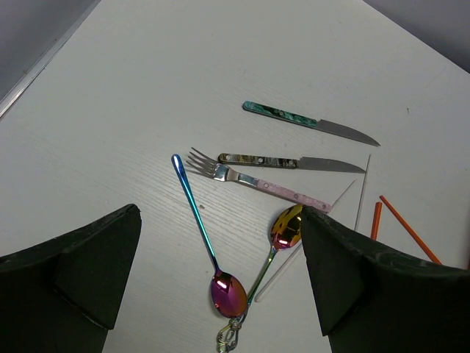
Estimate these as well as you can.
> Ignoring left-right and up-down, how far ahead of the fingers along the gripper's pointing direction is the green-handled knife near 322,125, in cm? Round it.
26 cm
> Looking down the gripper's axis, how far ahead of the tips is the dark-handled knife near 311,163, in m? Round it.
0.20 m
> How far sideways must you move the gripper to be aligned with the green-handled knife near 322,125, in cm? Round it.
right: 15 cm
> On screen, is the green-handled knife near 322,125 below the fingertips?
no
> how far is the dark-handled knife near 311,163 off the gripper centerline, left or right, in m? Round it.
right: 0.12 m
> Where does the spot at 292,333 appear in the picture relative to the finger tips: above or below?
below
